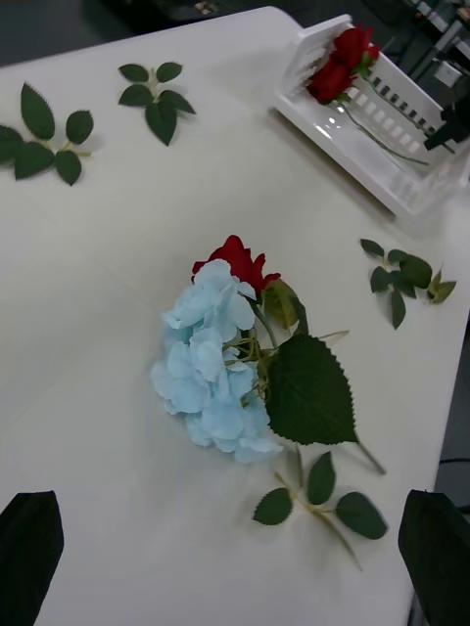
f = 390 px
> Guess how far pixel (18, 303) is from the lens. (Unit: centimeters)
34.5
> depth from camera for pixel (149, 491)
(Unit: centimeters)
32.0
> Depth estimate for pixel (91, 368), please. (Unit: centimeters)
34.7
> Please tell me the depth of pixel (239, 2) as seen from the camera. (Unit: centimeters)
223.5
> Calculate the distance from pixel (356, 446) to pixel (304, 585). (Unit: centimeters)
15.3
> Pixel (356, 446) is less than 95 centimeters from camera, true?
yep
